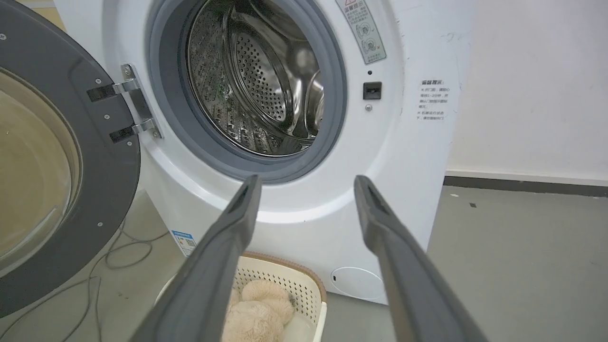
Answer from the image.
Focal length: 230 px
1. Camera distance of the surface at column 281, row 104?
~75.3 centimeters
2. Camera distance of the surface at column 434, row 94?
~25.7 centimeters
3. Camera distance of the surface at column 50, row 301?
~62.1 centimeters
4. Camera distance of the surface at column 358, row 302?
~53.5 centimeters
5. Camera distance of the surface at column 460, row 245?
~63.0 centimeters
